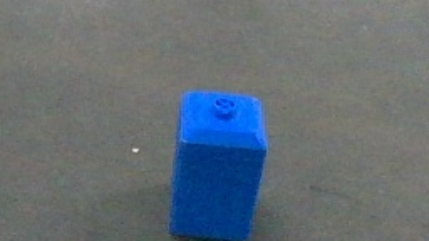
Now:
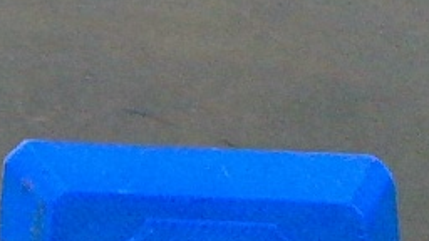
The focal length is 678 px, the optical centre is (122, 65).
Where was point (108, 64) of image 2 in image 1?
[271, 137]
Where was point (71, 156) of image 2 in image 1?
moved
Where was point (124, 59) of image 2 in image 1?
[287, 134]
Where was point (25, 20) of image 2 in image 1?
[162, 86]
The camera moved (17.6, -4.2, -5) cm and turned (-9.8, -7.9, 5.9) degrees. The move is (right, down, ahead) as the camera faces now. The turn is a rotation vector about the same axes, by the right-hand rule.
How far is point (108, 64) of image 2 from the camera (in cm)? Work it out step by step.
In image 1: (271, 137)
Lens distortion: small
Without the rotation = (271, 137) rotated by (9.8, 7.9, -5.9) degrees = (373, 0)
Disparity in x = 373 - 108 = 265 px
Pixels from centre = 373 - 122 = 251 px
Depth = (focal length * move right - pixels from centre * move ahead) / disparity = (678 * 17.6 - 251 * (-5)) / 265 = (11932.8 - (-1255)) / 265 = 13187.8 / 265 = 49.8 cm
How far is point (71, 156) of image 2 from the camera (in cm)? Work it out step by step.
In image 1: it moved, so can't triangulate
Estimated depth ≈ 7.6 cm
